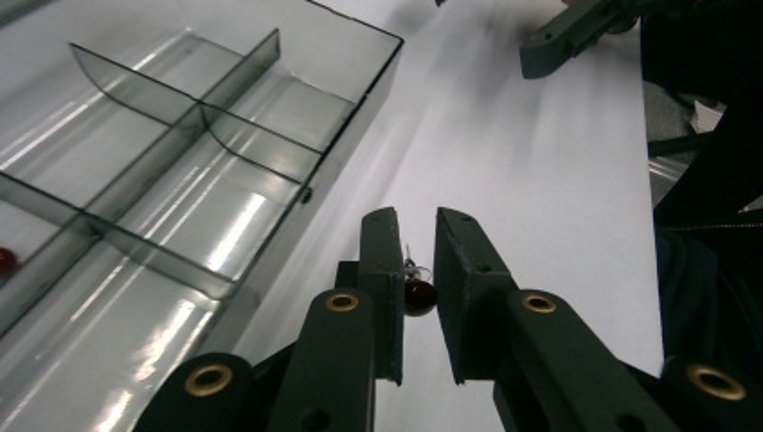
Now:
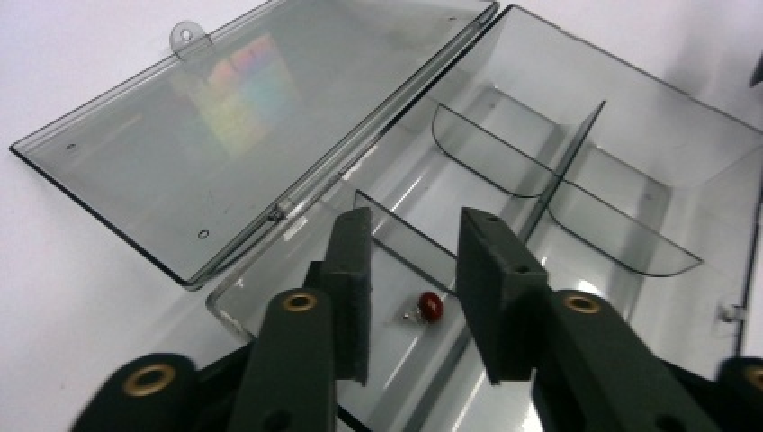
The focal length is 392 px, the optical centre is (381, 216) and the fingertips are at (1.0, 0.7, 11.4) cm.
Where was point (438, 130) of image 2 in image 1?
[108, 84]
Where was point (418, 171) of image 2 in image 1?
[74, 126]
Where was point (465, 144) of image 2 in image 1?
[140, 93]
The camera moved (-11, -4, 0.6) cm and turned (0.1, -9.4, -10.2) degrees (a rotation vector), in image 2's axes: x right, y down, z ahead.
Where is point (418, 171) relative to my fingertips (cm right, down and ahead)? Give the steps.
Match in image 1: (74, 126)
Lens distortion: small
With the camera's turn undone = (74, 126) rotated by (-0.1, 9.4, 10.2) degrees = (184, 93)
Parallax in x = 184 - 418 = -234 px
Pixels from centre = 184 - 381 = -197 px
Depth = (focal length × move right - pixels from centre × move ahead) / parallax = (392 × (-11) - (-197) × 0.6) / (-234) = (-4312 - (-118.2)) / (-234) = -4193.8 / (-234) = 17.9 cm
Right of the camera = (x - centre x) × depth / focal length = (418 - 381) × 17.9 / 392 = 1.7 cm
Down from the camera = (y - centre y) × depth / focal length = (171 - 216) × 17.9 / 392 = -2.1 cm
Offset = (right, down, depth) - fingertips = (1.7, -2.1, 17.9) - (1.0, 0.7, 11.4) = (0.7, -2.8, 6.5) cm
If I closed now, would that point be between the fingertips? no
